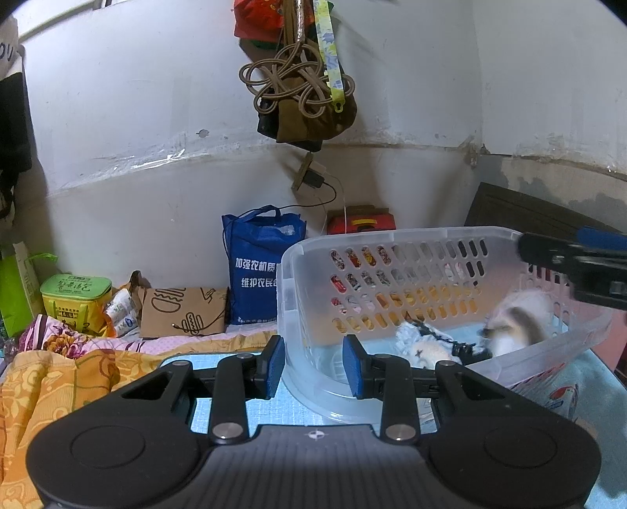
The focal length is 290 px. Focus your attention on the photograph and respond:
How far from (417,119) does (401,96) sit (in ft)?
0.38

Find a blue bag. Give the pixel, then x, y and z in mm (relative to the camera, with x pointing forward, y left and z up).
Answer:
(255,269), at (872, 177, 23)

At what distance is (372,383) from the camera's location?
0.331 ft

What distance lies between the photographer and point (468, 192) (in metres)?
1.17

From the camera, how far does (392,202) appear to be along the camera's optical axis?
108.9 cm

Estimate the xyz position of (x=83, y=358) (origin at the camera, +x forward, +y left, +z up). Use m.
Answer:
(0.564, 0.601, -0.212)

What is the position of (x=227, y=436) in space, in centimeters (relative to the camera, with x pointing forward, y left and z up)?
(6.1, 2.1, -3.8)

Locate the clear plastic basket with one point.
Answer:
(392, 250)

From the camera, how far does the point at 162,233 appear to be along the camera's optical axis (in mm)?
866

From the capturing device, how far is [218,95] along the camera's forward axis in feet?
2.46

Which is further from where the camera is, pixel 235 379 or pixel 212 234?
pixel 212 234

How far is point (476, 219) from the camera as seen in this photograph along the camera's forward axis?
113.4cm

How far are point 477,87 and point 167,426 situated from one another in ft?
4.89

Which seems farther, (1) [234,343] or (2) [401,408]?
(1) [234,343]

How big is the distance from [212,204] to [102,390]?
0.64 meters

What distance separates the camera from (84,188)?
27.96 inches

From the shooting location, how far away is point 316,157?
931 mm

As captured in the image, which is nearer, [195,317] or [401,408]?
[401,408]

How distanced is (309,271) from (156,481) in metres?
0.23

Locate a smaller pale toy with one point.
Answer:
[424, 348]
